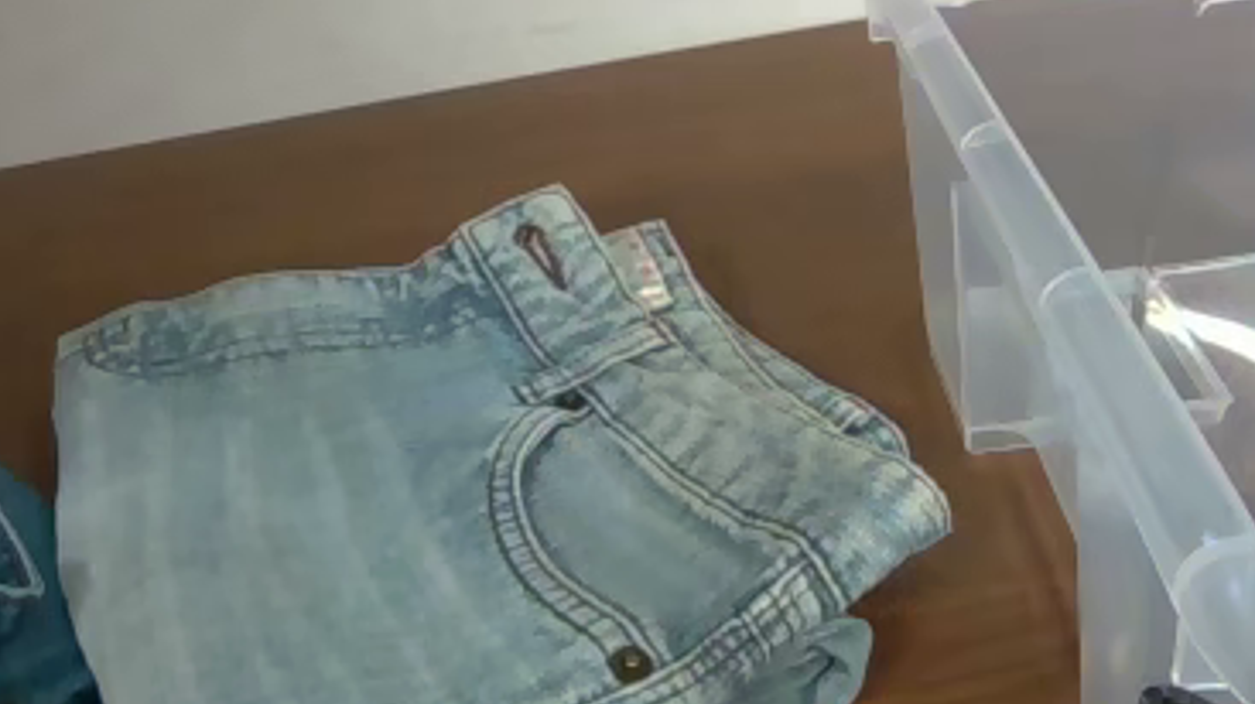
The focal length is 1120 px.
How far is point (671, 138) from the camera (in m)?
0.53
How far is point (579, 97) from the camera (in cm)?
58.3
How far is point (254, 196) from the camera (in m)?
0.57
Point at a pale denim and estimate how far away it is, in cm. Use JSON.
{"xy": [477, 524], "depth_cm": 30.3}
